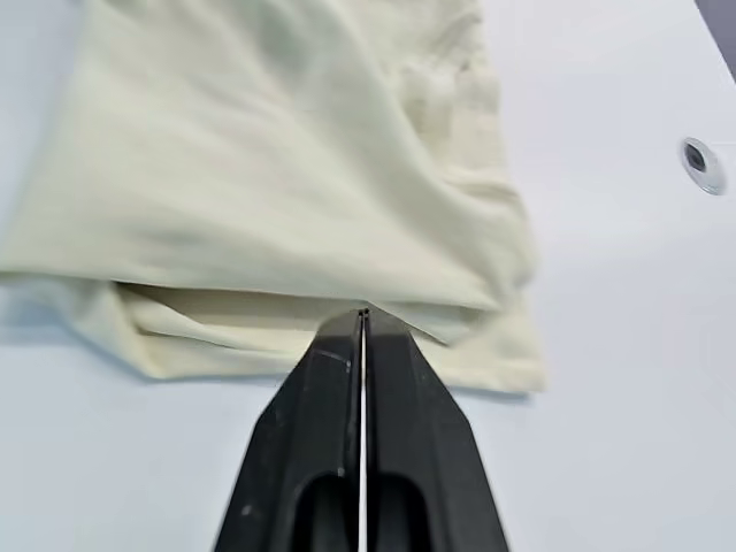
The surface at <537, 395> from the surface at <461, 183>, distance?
The distance is about 12.3 cm.
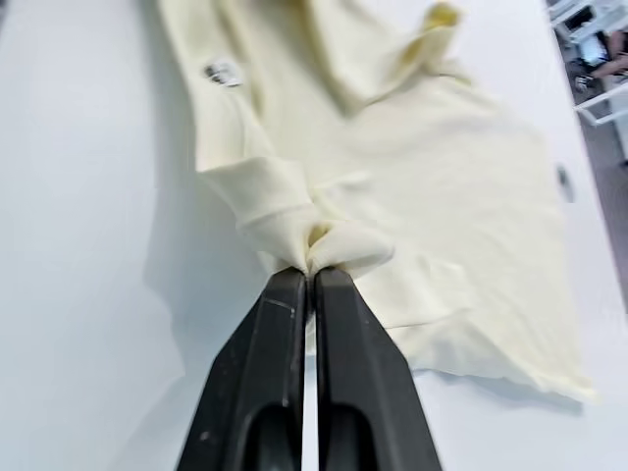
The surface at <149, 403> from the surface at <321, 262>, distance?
The distance is about 7.8 cm.
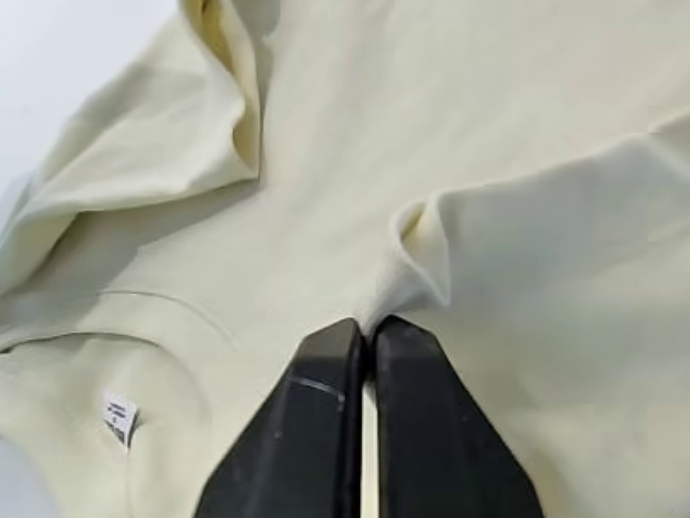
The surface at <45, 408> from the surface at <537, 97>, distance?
The distance is about 19.8 cm.
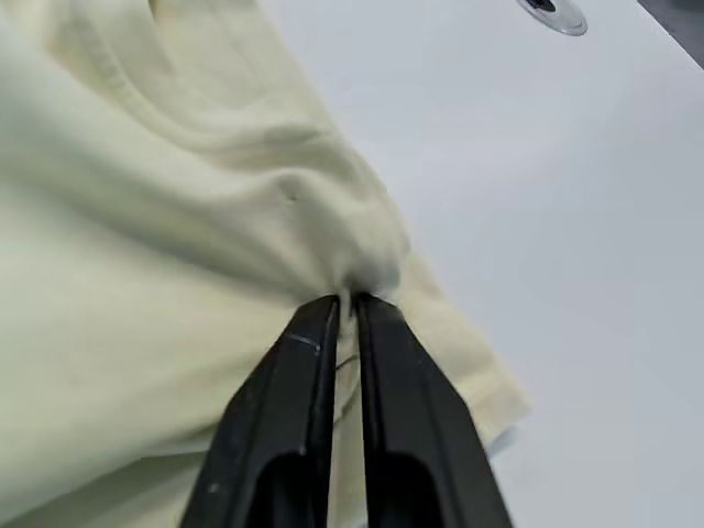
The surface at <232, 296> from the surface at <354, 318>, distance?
The distance is about 3.5 cm.
